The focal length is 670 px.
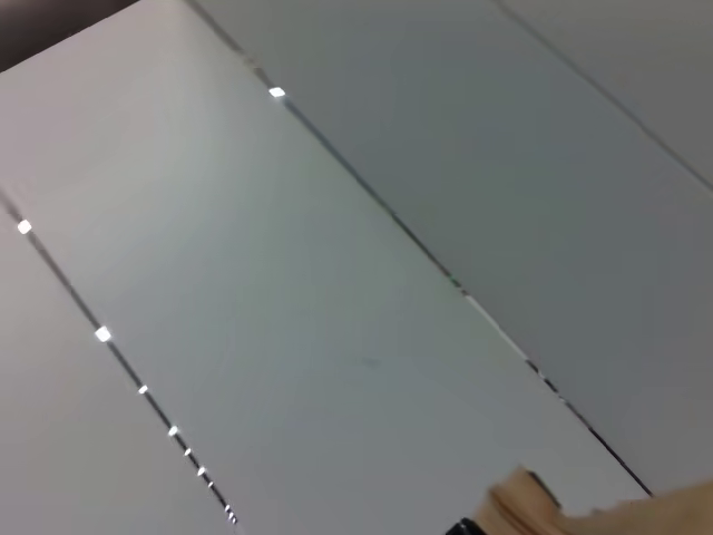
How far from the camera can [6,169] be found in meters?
0.913

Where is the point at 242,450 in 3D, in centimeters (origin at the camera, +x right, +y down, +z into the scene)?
(-14.3, 21.3, 79.5)

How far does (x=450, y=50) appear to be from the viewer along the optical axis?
0.655 metres

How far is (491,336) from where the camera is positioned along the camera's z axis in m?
0.874

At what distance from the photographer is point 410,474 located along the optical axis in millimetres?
799

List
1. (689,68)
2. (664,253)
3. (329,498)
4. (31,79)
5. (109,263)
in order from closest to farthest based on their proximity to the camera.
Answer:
(689,68)
(664,253)
(329,498)
(109,263)
(31,79)

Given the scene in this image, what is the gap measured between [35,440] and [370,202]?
1.665 feet

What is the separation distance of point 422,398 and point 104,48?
2.256ft

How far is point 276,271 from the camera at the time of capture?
88.7 cm

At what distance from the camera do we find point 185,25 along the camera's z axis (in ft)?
3.386

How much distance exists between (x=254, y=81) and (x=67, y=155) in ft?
0.922

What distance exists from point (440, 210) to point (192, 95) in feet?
1.366

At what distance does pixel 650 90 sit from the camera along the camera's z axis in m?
0.508

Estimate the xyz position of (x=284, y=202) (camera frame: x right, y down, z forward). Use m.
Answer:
(-0.109, -0.092, 0.927)

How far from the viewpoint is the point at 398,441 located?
2.666 ft

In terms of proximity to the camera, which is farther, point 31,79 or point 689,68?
point 31,79

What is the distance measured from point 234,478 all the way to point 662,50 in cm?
61.4

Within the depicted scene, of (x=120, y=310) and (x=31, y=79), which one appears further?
(x=31, y=79)

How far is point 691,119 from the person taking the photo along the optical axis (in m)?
0.494

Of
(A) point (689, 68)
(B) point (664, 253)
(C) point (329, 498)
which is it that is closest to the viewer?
(A) point (689, 68)

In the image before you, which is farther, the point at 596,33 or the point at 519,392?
the point at 519,392

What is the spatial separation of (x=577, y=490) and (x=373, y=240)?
1.316 feet

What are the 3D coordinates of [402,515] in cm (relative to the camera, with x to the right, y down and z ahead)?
(4.4, 28.4, 78.1)
